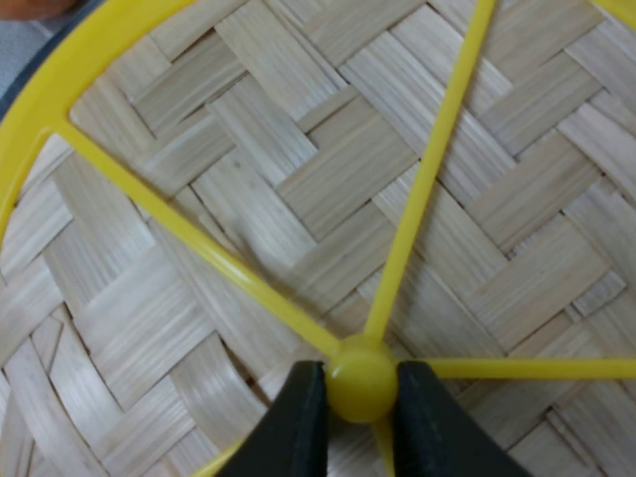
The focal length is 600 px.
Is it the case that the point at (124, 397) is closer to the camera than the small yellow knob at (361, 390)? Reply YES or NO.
NO.
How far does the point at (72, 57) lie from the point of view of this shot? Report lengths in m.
About 0.167 meters.
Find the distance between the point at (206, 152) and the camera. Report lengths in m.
About 0.147 meters.
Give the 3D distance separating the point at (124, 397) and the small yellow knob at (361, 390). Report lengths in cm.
About 6.0 centimeters.
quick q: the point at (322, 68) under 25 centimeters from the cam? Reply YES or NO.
YES.
